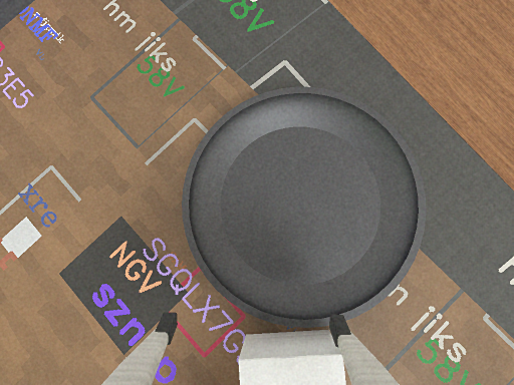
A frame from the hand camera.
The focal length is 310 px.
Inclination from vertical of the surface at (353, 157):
90 deg
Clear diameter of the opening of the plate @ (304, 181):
149 millimetres
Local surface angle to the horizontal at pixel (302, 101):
43 deg
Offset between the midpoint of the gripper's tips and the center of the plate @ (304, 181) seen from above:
73 millimetres
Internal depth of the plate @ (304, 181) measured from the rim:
15 millimetres
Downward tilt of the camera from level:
81 deg
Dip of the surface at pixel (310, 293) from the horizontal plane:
27 deg
